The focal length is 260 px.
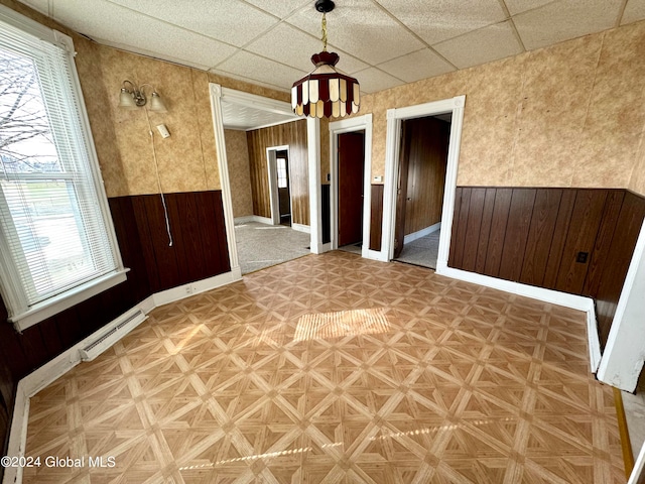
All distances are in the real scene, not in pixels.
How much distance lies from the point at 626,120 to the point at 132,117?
4.50m

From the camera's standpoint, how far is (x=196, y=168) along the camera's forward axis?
296cm

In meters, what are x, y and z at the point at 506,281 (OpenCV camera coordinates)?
(2.19, 0.47, 3.05)

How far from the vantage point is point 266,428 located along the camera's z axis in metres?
1.46

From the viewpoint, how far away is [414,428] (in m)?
1.44

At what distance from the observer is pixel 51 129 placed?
1.90 m

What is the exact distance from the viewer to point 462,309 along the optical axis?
8.77 feet

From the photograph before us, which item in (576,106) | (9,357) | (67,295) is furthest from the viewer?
(576,106)

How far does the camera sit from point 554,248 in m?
2.71

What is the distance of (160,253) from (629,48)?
15.6 ft

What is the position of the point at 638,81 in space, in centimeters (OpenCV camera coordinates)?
(264, -134, 213)

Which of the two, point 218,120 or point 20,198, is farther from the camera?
point 218,120

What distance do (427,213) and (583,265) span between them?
343cm

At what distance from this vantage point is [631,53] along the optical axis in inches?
83.7

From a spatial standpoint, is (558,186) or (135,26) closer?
(135,26)

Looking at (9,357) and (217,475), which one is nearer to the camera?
(217,475)

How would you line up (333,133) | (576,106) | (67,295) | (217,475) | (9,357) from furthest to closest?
(333,133) > (576,106) > (67,295) > (9,357) > (217,475)

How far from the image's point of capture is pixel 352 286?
3.27 m

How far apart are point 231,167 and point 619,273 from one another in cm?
738

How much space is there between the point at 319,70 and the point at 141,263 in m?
2.57

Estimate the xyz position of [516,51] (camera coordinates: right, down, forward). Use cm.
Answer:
(193, -189, 254)

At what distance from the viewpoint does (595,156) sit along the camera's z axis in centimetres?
239

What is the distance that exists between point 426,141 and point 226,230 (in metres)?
4.36
